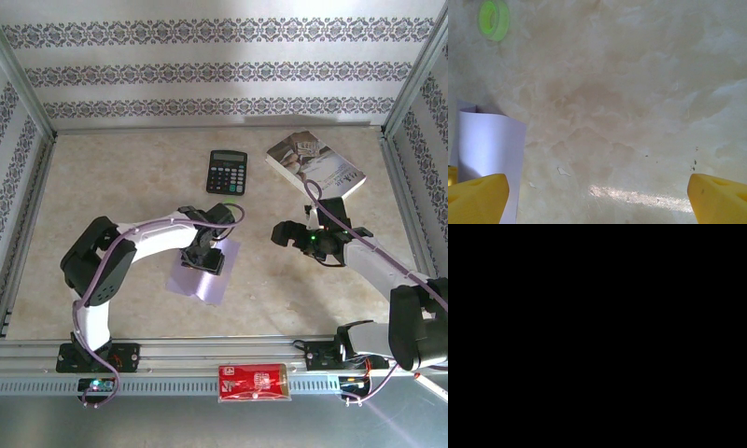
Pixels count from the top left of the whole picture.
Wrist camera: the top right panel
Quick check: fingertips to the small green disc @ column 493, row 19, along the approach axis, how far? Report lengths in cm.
17.2 cm

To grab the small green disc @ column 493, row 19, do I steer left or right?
left

